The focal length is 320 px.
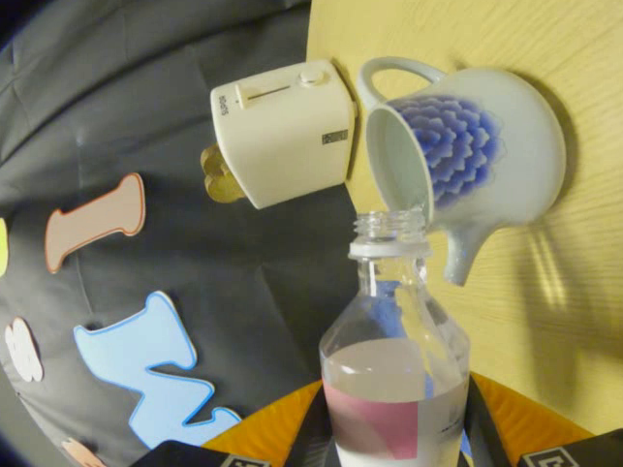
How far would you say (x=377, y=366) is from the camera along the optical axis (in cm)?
9.6

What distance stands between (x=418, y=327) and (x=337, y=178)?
411mm

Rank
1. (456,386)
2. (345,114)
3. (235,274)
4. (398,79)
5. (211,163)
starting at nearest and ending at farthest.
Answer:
(456,386), (398,79), (345,114), (211,163), (235,274)

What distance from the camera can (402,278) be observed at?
0.347ft

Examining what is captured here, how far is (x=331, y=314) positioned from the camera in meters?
0.514

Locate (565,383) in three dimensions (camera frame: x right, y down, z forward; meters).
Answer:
(0.172, 0.123, 0.138)

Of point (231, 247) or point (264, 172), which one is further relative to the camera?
point (231, 247)

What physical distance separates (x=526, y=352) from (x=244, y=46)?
744 mm

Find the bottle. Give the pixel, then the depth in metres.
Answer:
[397,397], 0.090 metres

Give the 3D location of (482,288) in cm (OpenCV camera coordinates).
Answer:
(14.3, 5.3, 22.8)

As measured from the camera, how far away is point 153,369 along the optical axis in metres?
0.487

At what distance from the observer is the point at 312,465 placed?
0.082m

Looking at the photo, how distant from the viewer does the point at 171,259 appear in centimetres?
53.0

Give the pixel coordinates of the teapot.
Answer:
(469, 151)

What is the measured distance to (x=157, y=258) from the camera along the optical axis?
0.531 meters

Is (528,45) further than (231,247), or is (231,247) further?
(231,247)

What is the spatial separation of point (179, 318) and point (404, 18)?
1.882 ft

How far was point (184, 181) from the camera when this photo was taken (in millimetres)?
568

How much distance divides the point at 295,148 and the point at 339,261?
254 mm
